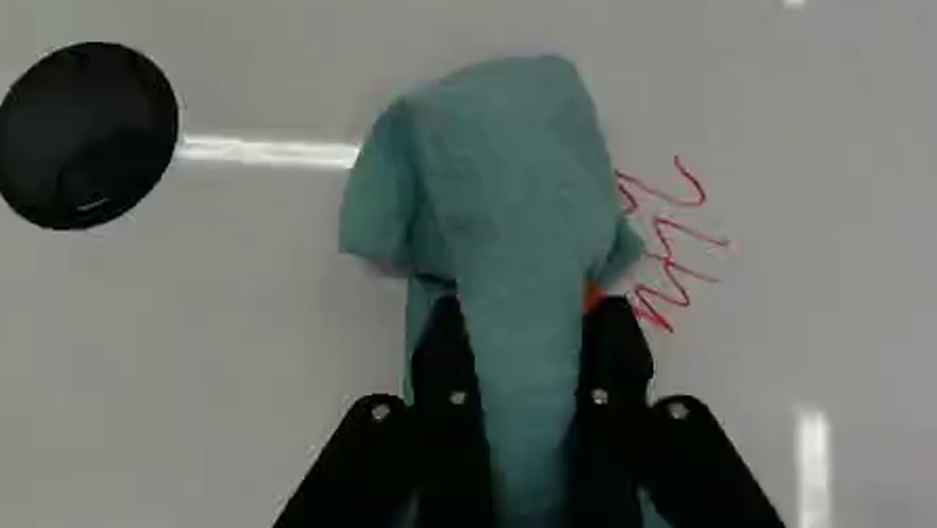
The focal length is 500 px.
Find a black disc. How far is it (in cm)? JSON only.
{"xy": [82, 137], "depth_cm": 20.8}
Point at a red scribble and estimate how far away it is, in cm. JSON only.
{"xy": [675, 242], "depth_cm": 20.9}
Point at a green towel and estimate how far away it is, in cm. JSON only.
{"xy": [507, 156], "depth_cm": 17.2}
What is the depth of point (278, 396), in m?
0.190
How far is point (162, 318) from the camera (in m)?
0.196
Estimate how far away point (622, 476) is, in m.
0.108
